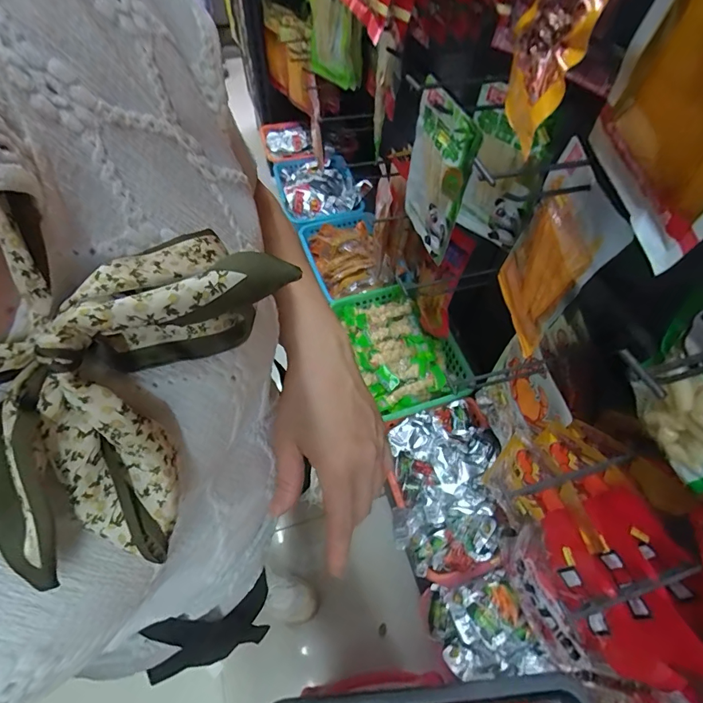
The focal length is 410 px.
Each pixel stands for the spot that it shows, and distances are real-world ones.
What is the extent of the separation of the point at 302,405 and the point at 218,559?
0.116 meters

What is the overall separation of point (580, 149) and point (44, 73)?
20.03 inches

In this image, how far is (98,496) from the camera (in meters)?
0.144

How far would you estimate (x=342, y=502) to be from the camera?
0.859 ft

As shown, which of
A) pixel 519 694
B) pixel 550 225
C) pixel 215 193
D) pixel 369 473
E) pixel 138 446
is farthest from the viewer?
pixel 550 225

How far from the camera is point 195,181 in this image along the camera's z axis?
18.9 cm

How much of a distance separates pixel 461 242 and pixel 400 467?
531mm

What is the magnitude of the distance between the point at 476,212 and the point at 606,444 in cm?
41.5

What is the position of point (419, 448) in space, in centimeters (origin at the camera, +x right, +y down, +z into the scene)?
(16.2, 23.2, 98.9)

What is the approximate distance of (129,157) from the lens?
164 millimetres

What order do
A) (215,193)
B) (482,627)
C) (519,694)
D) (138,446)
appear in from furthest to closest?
(482,627), (519,694), (215,193), (138,446)

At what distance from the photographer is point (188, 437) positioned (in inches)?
7.05

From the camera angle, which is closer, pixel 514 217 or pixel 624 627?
pixel 624 627

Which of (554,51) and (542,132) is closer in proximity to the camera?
(554,51)

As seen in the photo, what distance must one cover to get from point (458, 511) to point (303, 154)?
1409 mm

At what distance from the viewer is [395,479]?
975 mm

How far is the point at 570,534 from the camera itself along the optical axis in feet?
1.847

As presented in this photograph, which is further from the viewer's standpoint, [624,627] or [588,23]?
[624,627]

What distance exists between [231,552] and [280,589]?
2.609ft

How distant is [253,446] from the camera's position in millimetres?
289

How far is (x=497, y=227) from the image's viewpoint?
0.679 m

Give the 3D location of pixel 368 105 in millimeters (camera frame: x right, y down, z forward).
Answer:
(43, -612, 1016)

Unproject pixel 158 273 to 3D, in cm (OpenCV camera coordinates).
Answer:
(-7.1, -2.9, 15.3)
